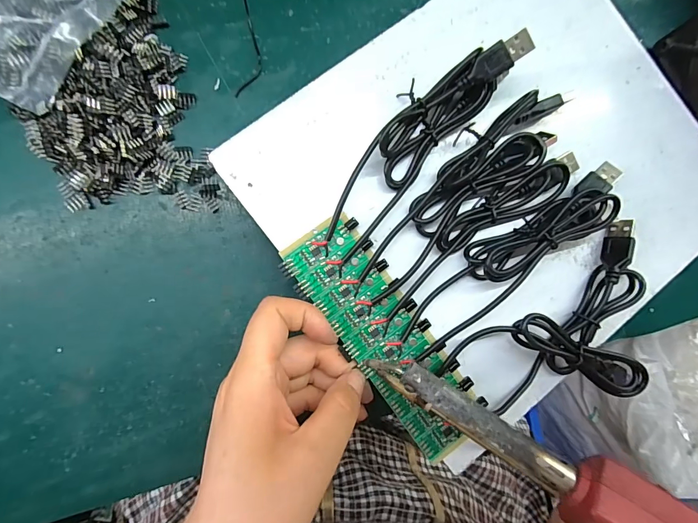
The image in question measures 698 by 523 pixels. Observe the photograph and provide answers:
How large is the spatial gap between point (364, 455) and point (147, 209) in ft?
0.823

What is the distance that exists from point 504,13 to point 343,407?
239mm

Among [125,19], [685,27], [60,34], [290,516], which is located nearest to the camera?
[290,516]

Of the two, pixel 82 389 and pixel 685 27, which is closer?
pixel 82 389

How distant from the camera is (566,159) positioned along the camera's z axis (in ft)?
0.705

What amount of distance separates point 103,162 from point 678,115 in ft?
1.147

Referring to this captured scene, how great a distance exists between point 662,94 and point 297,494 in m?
0.303

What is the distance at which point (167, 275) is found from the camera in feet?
0.728

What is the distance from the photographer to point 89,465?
20.9cm

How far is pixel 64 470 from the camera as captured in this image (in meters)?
0.207

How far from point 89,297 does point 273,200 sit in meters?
0.124

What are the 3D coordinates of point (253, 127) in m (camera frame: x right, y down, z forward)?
(-0.051, -0.072, 0.200)

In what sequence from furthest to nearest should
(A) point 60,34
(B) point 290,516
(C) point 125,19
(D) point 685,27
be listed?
(D) point 685,27 → (C) point 125,19 → (A) point 60,34 → (B) point 290,516

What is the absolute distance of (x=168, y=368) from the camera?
0.718 ft

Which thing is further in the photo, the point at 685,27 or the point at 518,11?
the point at 685,27

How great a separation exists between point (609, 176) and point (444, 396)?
6.06 inches

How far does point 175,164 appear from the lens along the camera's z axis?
223mm

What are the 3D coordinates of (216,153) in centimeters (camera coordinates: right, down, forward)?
(-7.1, -5.7, 19.8)

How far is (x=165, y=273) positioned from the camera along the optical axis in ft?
0.728

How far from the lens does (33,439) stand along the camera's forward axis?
0.678 ft

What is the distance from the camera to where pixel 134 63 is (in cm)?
21.8

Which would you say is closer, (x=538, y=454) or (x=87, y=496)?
(x=538, y=454)

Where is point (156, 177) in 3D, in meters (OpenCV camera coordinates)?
(-0.114, -0.050, 0.221)
